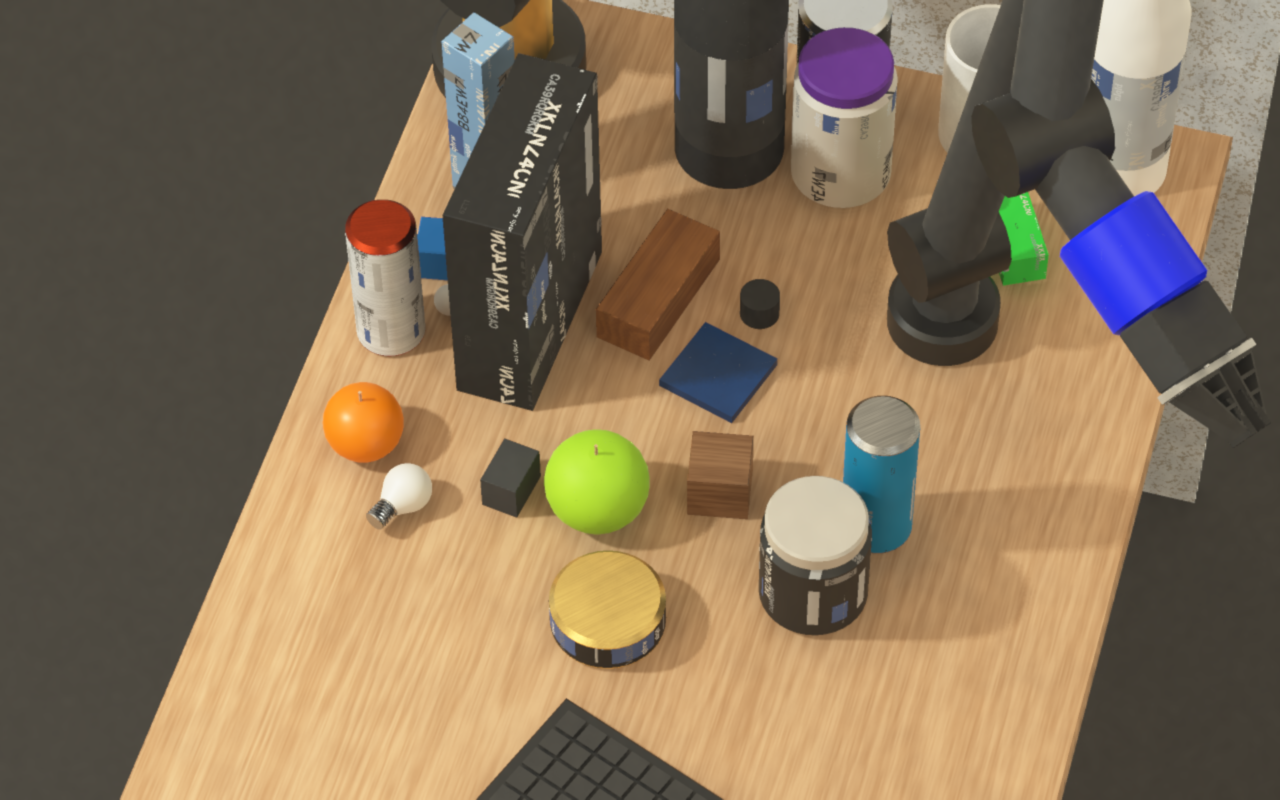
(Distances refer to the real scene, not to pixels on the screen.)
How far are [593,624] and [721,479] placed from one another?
152 millimetres

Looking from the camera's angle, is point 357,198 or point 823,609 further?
point 357,198

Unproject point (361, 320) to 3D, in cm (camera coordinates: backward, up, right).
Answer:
(-295.8, 6.1, -21.2)

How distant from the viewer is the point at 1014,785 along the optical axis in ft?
9.04

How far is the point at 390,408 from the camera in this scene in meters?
2.90

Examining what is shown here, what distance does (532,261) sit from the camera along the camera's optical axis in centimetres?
282.6

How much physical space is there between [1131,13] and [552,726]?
0.69 metres

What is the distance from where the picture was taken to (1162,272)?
8.182 ft

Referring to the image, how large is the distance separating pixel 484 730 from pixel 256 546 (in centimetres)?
23.6

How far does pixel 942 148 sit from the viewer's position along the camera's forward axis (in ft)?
10.18

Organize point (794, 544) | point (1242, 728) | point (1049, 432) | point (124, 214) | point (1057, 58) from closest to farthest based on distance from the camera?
point (1057, 58) < point (794, 544) < point (1049, 432) < point (1242, 728) < point (124, 214)

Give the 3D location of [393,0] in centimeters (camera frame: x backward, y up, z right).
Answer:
(-438.0, 45.1, -27.8)

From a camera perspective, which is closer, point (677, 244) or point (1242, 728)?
point (677, 244)

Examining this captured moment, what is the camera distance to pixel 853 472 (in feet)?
9.19

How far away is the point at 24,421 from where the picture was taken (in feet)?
13.26

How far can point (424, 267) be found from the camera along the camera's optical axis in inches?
118.75

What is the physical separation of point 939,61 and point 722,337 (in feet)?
2.13
